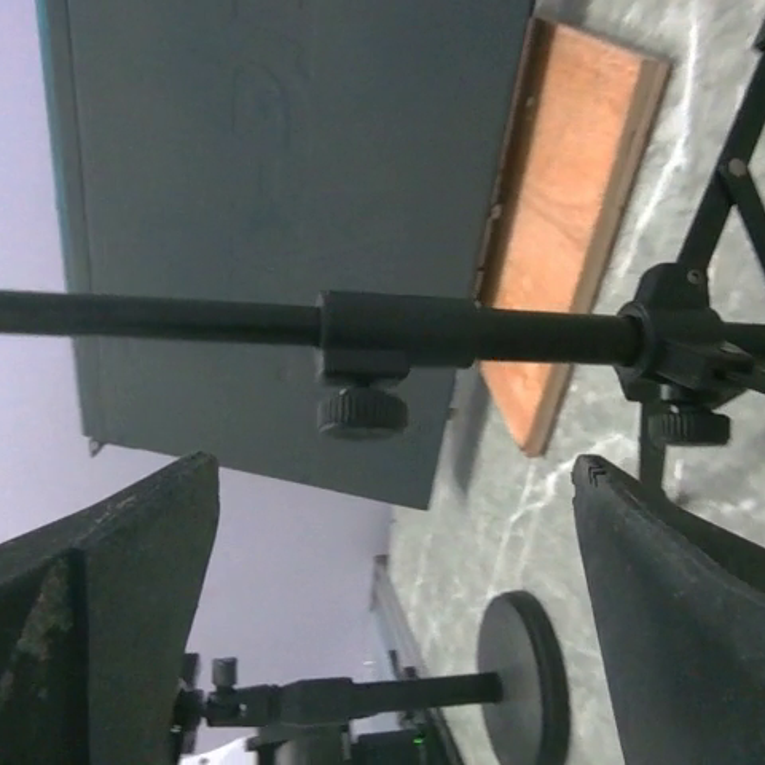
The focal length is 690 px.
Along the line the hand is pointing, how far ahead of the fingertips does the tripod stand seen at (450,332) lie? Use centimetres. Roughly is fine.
Approximately 4 cm.

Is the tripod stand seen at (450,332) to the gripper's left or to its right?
That's right.

